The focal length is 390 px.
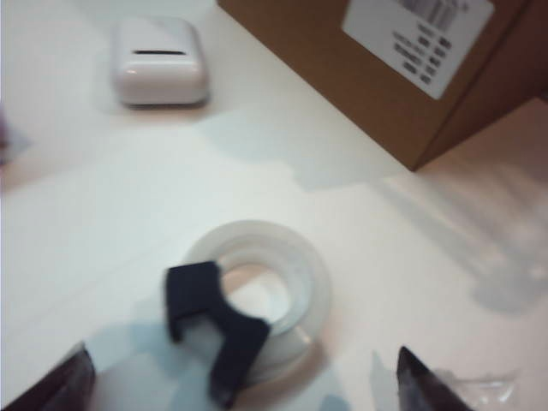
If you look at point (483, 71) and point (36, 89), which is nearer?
point (483, 71)

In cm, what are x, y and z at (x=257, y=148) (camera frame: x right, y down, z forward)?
(-1.1, -2.7, 17.9)

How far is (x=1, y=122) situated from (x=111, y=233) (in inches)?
2.53

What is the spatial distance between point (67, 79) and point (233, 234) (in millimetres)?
118

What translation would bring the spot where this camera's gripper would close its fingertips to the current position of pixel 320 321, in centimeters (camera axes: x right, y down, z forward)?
(2.2, 0.0, 3.3)

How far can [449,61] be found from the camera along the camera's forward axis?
14.8 cm

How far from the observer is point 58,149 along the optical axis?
0.520 ft

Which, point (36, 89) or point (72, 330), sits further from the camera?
point (36, 89)

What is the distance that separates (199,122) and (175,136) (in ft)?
0.05

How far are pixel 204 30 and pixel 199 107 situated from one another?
0.07 meters

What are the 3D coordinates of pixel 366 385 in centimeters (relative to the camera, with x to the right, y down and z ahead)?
(2.6, 5.5, 11.9)

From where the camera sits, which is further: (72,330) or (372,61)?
(372,61)

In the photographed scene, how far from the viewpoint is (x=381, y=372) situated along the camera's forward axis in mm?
123

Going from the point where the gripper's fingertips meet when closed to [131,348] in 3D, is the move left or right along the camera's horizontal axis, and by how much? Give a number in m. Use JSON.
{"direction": "left", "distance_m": 0.035}

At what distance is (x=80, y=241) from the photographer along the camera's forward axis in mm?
134

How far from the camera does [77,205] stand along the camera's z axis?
0.470 ft

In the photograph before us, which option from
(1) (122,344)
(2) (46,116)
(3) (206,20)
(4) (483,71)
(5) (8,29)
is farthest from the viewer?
(3) (206,20)

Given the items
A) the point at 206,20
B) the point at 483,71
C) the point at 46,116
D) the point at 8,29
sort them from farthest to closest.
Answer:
the point at 206,20
the point at 8,29
the point at 46,116
the point at 483,71

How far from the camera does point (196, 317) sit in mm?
115

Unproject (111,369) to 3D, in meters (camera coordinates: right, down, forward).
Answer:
(-0.048, 0.046, 0.110)

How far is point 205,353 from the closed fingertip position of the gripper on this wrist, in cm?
2.5

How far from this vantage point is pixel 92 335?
0.379 feet

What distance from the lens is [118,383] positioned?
108 millimetres

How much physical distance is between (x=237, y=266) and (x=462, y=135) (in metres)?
0.13

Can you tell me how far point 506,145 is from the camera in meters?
0.21
